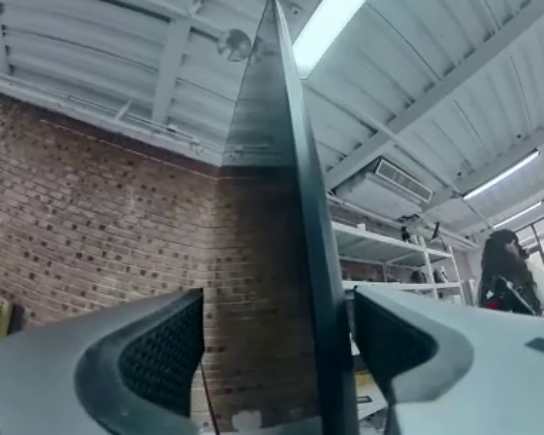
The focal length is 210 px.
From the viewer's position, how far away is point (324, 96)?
1.65m

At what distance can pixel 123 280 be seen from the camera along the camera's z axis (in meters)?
1.31

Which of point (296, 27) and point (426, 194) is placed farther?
point (426, 194)

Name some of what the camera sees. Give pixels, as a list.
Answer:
- brick wall [66,208]

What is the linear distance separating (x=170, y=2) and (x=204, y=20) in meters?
0.40

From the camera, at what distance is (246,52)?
99.2 cm

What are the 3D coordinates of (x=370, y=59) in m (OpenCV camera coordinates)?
(0.764, -1.209, 1.293)

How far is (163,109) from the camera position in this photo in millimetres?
1709

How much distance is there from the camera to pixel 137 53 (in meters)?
1.28

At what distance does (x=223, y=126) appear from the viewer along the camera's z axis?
200.1cm

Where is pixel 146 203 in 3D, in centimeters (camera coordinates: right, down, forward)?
(-98.7, -9.2, 156.7)

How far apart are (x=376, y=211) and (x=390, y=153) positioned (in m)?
0.90

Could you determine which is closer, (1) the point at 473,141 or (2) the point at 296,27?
(2) the point at 296,27

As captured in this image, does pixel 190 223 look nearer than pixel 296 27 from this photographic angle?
No

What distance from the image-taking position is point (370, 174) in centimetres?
216.3

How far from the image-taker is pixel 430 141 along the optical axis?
200.4 cm

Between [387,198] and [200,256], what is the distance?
7.381ft

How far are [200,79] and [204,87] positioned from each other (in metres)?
0.09
